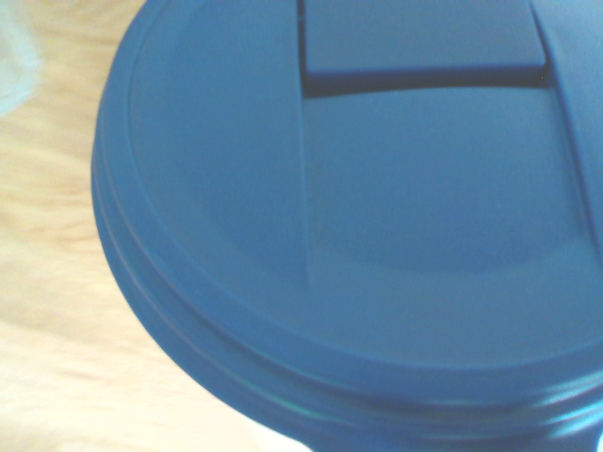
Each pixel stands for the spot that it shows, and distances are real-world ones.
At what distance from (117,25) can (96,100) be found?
0.176 feet

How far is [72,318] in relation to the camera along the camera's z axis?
0.37m

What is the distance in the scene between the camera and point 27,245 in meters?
0.37

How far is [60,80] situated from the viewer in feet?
1.26

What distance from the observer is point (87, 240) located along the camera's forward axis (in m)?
0.38

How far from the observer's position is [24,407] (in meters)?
0.36

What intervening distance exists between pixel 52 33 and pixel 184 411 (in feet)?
0.88

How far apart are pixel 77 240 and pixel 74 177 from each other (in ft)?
0.14

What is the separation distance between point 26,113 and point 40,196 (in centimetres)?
5.5

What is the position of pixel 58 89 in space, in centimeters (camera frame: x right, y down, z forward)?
(-16.2, -8.7, 38.2)

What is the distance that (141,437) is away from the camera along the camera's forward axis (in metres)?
0.38

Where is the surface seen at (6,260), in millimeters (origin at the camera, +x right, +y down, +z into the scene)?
(-188, 25, 366)

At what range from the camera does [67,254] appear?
374 millimetres

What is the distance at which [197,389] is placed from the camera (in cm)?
38.8

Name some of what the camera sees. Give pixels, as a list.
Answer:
- blue lid (358, 236)
